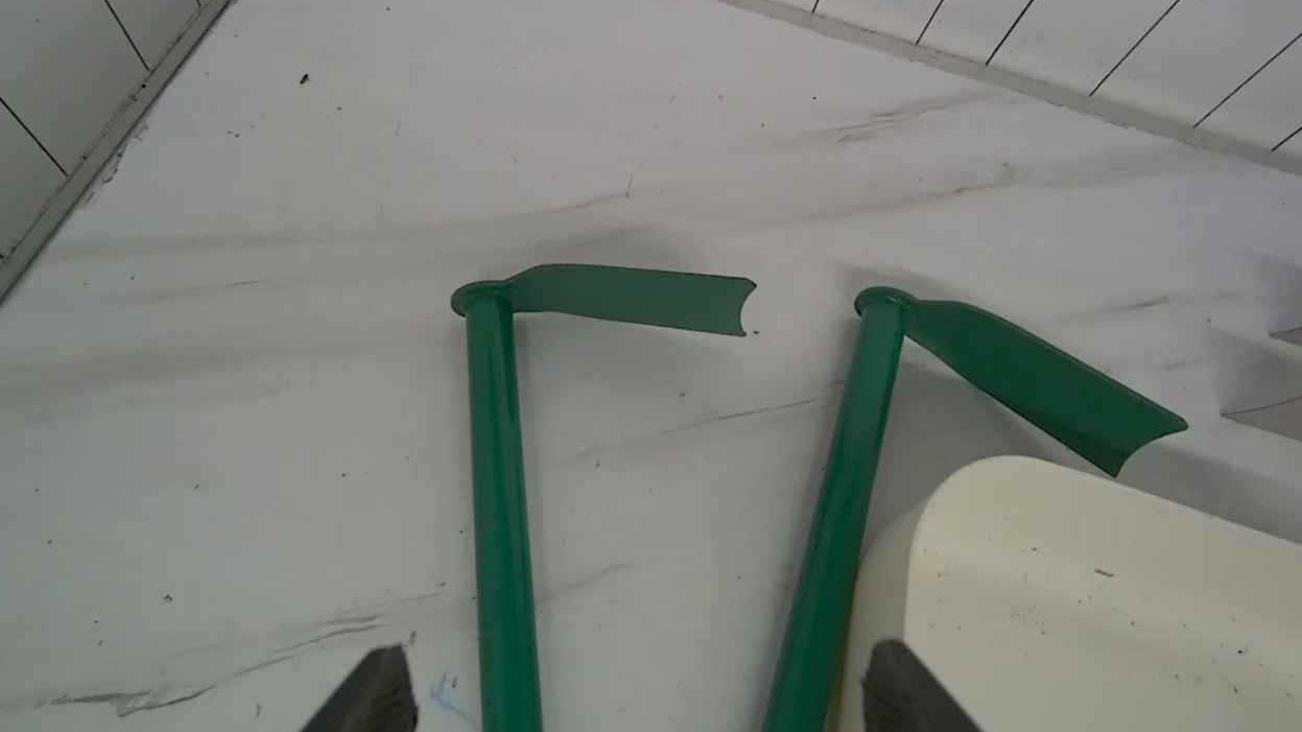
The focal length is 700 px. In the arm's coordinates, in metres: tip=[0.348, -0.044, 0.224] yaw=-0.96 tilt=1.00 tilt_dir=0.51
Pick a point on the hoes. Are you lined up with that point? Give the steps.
Hoes: at (503, 512)
Spot straight below the gripper: (527, 691)
Gap right in the picture ≈ -0.012 m
Gap up in the picture ≈ 0.060 m
Picture right, in the arm's axes = (cos(yaw), sin(yaw)) = (cos(-0.96), sin(-0.96)) = (0.574, -0.819)
Picture up, in the arm's axes = (-sin(yaw), cos(yaw)) = (0.819, 0.574)
Move = gap right × picture right + gap up × picture up = -0.012 × (0.574, -0.819) + 0.060 × (0.819, 0.574) = (0.042, 0.044) m
Goal = tip + move = (0.348, -0.044) + (0.042, 0.044) = (0.390, 0.000) m
Distance to move = √(0.042² + 0.044²) = 0.061 m
Lined up (within 0.02 m)? 0.061 ≥ 0.02, so no
